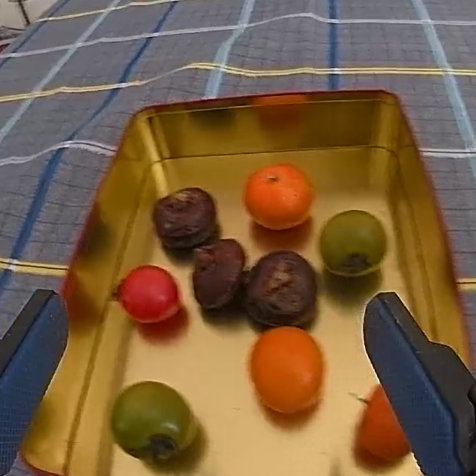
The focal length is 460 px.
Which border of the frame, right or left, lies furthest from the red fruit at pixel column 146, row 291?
right

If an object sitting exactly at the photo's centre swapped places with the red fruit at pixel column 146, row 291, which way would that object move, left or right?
left

